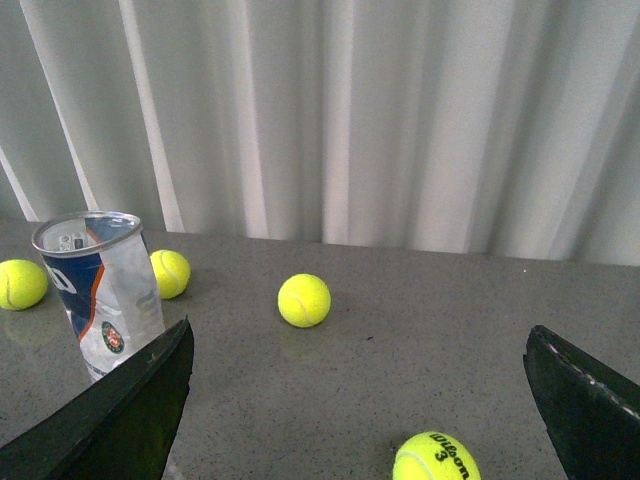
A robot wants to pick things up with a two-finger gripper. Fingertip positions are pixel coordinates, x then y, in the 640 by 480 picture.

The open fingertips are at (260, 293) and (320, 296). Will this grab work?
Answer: No

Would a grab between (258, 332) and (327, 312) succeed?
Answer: No

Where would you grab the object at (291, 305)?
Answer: [[273, 306], [333, 295]]

